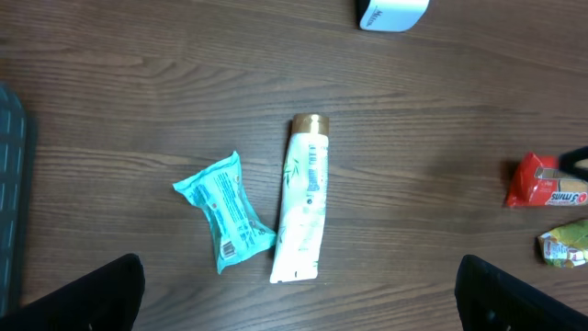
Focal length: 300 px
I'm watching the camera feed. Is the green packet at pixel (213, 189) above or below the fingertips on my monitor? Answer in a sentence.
The green packet at pixel (213, 189) appears above the fingertips in the frame.
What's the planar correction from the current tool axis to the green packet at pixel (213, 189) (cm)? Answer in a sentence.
Aligning the claw with the green packet at pixel (213, 189) in the gripper's own frame takes 10cm left and 11cm down.
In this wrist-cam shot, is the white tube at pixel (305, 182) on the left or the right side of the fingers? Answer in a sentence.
The side of the gripper that the white tube at pixel (305, 182) is on is the right.
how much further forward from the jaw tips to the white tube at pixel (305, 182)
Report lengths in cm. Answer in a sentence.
Ignoring sideways offset, the white tube at pixel (305, 182) is ahead of the fingertips along the gripper's axis by 25cm.
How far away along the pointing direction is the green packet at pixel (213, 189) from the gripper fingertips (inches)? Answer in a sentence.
Counting only the direction the gripper points, the green packet at pixel (213, 189) is ahead of the jaw tips by 9in.
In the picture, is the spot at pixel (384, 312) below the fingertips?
Yes.
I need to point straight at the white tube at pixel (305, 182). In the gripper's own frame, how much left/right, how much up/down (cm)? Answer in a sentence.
The alignment correction needed for the white tube at pixel (305, 182) in the gripper frame is 1cm right and 11cm down.
